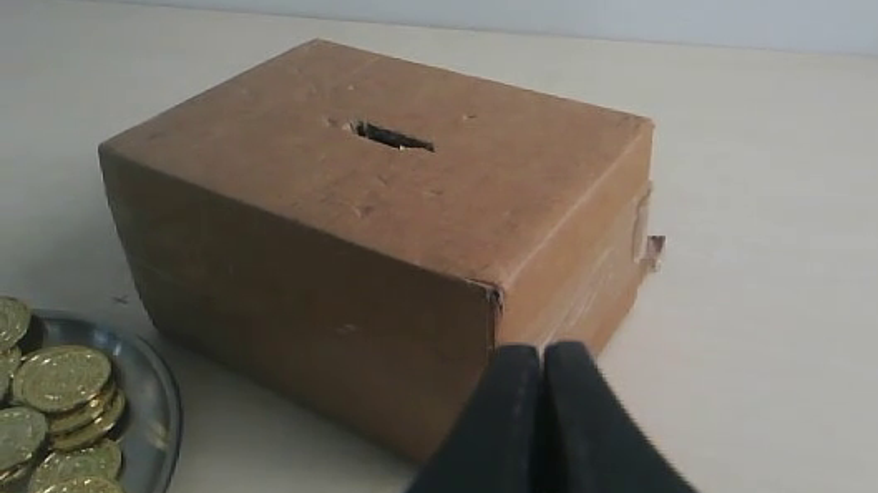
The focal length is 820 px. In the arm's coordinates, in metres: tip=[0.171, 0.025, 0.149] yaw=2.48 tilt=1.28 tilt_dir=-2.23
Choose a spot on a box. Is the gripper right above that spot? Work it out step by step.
Box: pixel (349, 221)
Where the gripper would land: below the picture
Offset right in the picture ≈ -0.062 m
Offset up in the picture ≈ 0.145 m
Picture right, in the arm's axes = (cos(yaw), sin(yaw)) = (cos(2.48), sin(2.48)) = (-0.789, 0.614)
Picture up, in the arm's axes = (-sin(yaw), cos(yaw)) = (-0.614, -0.789)
Move = offset right × picture right + offset up × picture up = -0.062 × (-0.789, 0.614) + 0.145 × (-0.614, -0.789) = (-0.040, -0.152) m
Target = tip + move = (0.171, 0.025) + (-0.040, -0.152) = (0.131, -0.127) m
Distance to move = √((-0.040)² + (-0.152)²) = 0.157 m
Lined up (within 0.02 m)? 0.157 ≥ 0.02, so no
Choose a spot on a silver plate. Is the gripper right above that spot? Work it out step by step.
Silver plate: pixel (150, 437)
Where the gripper would land: below the picture
Offset right in the picture ≈ -0.151 m
Offset up in the picture ≈ 0.129 m
Picture right, in the arm's axes = (cos(yaw), sin(yaw)) = (cos(2.48), sin(2.48)) = (-0.789, 0.614)
Picture up, in the arm's axes = (-sin(yaw), cos(yaw)) = (-0.614, -0.789)
Move = offset right × picture right + offset up × picture up = -0.151 × (-0.789, 0.614) + 0.129 × (-0.614, -0.789) = (0.040, -0.194) m
Target = tip + move = (0.171, 0.025) + (0.040, -0.194) = (0.211, -0.169) m
Distance to move = √(0.040² + (-0.194)²) = 0.198 m
Lined up (within 0.02 m)? 0.198 ≥ 0.02, so no
